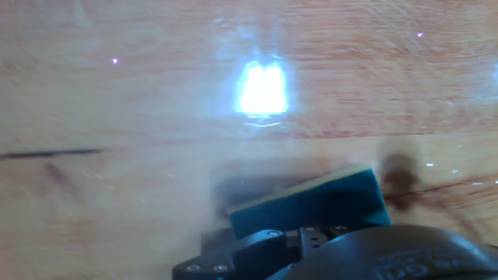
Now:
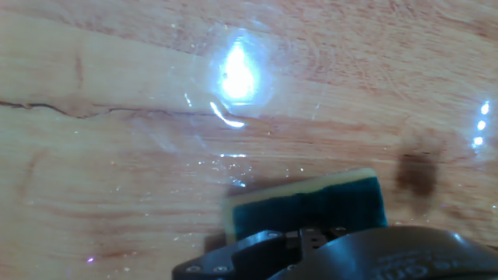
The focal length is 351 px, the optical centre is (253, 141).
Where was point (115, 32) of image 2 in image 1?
[351, 134]
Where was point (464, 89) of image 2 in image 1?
out of view
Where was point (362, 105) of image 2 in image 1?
out of view
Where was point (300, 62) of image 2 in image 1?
out of view
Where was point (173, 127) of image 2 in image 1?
[423, 205]
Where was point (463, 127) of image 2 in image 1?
out of view
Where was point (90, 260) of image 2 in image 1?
out of view
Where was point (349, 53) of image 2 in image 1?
out of view
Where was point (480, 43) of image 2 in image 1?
out of view
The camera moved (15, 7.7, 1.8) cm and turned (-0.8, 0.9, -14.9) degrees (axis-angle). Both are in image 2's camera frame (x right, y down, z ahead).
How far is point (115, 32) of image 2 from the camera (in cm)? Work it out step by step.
Match in image 1: (351, 134)
Lens distortion: small
Corrected for the turn = (351, 134) rotated by (0.8, -0.9, 14.9) degrees = (344, 154)
Disparity in x = 344 - 115 = 229 px
Pixels from centre = 344 - 253 = 91 px
Depth = (focal length * move right - pixels from centre * move ahead) / disparity = (351 * 15 - 91 * 1.8) / 229 = (5265 - 163.8) / 229 = 5101.2 / 229 = 22.3 cm
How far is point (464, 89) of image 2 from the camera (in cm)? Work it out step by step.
Match in image 1: out of view, so can't triangulate
Depth by eye ~ 23.2 cm
